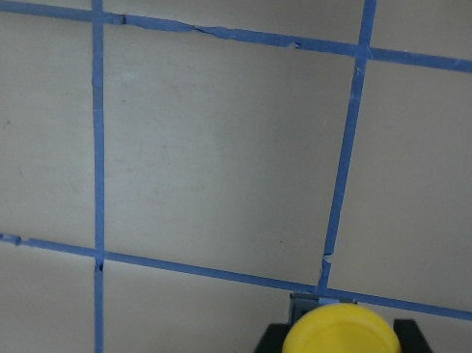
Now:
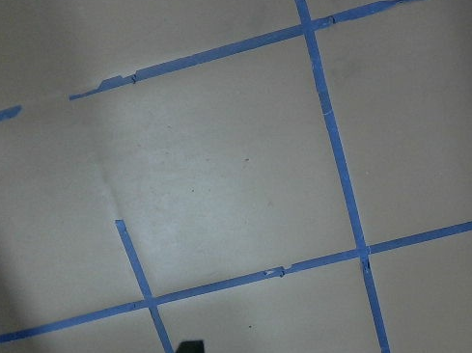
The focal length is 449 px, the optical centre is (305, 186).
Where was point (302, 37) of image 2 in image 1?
[89, 24]
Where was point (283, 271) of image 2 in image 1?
[19, 241]
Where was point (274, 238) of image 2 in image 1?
[17, 207]
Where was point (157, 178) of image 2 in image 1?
out of view
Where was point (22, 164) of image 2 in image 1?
out of view
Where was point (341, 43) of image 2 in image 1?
[127, 47]
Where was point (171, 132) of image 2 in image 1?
out of view
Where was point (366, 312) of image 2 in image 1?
[89, 310]
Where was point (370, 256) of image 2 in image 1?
[105, 260]
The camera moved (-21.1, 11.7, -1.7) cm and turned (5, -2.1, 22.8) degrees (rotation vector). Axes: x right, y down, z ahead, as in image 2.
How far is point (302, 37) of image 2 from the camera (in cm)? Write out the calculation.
Match in image 1: (89, 24)
Lens distortion: small
With the camera's turn undone = (89, 24) rotated by (-5, 2.1, -22.8) degrees = (76, 157)
Parallax in x = 76 - 302 = -226 px
Pixels from centre = 76 - 305 = -229 px
Depth = (focal length * move right - pixels from centre * move ahead) / parallax = (449 * (-21.1) - (-229) * (-1.7)) / (-226) = (-9473.9 - 389.3) / (-226) = -9863.2 / (-226) = 43.6 cm
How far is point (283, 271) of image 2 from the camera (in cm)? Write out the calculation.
Match in image 1: (19, 241)
Lens distortion: small
With the camera's turn undone = (19, 241) rotated by (-5, 2.1, -22.8) degrees = (86, 383)
Parallax in x = 86 - 283 = -197 px
Pixels from centre = 86 - 305 = -219 px
Depth = (focal length * move right - pixels from centre * move ahead) / parallax = (449 * (-21.1) - (-219) * (-1.7)) / (-197) = (-9473.9 - 372.3) / (-197) = -9846.2 / (-197) = 50.0 cm
